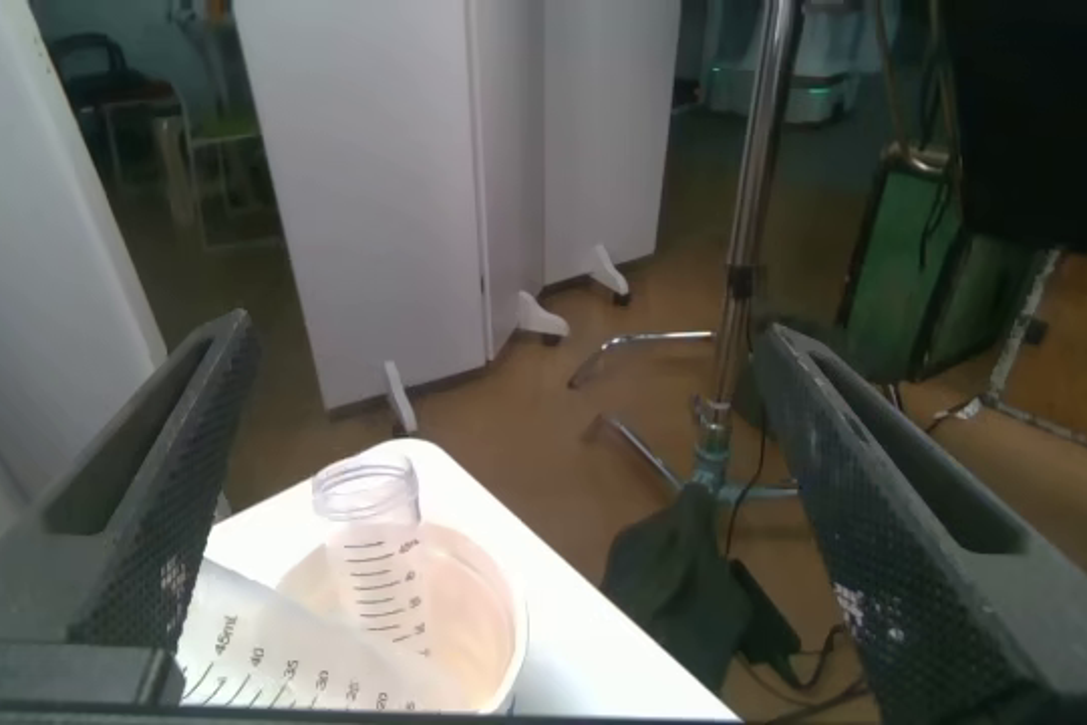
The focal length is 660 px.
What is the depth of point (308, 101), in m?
1.12
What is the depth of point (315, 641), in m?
0.17
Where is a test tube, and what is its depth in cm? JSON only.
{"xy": [365, 486], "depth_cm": 19.1}
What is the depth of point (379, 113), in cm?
117.8
